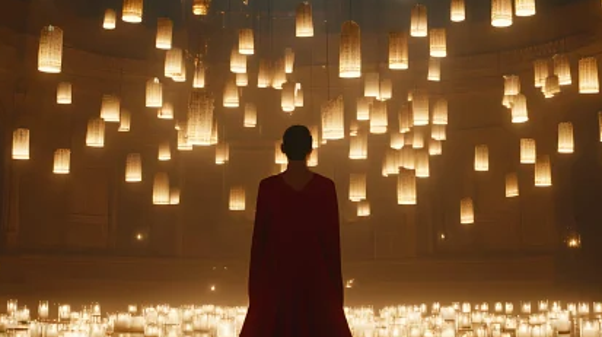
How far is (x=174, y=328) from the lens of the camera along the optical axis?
9351mm

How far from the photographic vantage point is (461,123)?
908 inches

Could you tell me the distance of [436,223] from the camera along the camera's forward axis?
22729mm

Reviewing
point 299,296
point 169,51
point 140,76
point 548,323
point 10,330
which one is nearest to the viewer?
point 299,296

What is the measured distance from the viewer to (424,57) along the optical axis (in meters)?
23.5

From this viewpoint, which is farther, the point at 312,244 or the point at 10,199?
the point at 10,199

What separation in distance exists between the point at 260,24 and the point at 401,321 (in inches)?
591

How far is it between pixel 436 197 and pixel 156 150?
6.97 metres

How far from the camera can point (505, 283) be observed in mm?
21378

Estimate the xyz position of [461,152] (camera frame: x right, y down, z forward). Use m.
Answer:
(3.96, -0.40, 23.03)

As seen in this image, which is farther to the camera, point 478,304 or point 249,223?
point 249,223

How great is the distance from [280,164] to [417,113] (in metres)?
4.13

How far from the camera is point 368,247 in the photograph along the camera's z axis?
2301 centimetres

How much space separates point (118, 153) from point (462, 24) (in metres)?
9.12

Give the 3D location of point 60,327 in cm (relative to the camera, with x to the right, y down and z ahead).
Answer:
(-244, 161, 953)

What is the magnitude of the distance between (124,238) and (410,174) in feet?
31.0

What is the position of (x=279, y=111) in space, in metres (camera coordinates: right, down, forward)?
(-0.55, -1.44, 23.55)

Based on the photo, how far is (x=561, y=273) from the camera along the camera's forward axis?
21.4 metres

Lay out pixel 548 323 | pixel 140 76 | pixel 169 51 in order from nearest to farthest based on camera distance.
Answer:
pixel 548 323
pixel 169 51
pixel 140 76

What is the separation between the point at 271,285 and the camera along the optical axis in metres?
5.02

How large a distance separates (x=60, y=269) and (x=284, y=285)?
16900 mm

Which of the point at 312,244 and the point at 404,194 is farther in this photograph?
the point at 404,194

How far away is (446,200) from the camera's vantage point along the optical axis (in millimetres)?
22826
